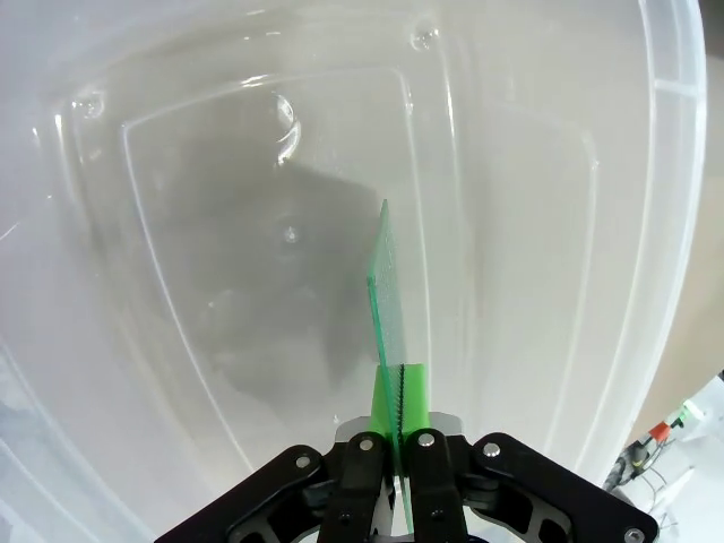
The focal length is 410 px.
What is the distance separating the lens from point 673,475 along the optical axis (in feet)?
2.896

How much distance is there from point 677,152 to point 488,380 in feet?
0.592

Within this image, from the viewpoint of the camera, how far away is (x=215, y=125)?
0.140m

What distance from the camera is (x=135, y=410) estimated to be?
18.0 centimetres

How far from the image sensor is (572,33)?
0.332 ft

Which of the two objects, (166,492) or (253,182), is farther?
(166,492)

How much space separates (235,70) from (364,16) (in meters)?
0.054

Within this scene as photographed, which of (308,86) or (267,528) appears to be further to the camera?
(308,86)

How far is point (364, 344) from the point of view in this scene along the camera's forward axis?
204mm

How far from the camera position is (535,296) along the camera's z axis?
0.175 m

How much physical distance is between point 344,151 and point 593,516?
0.489ft

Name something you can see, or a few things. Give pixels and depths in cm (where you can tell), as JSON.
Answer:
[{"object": "PCB", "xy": [384, 289]}, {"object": "cloudy box", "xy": [542, 169], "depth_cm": 14.5}]

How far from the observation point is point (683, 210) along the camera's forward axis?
3.66 inches

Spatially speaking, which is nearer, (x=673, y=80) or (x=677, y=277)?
(x=673, y=80)

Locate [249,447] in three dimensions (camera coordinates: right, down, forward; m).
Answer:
(-0.064, 0.096, 0.213)

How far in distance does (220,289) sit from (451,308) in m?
0.117

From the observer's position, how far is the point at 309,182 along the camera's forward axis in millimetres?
161

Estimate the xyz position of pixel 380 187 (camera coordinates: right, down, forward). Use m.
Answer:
(0.008, -0.038, 0.171)
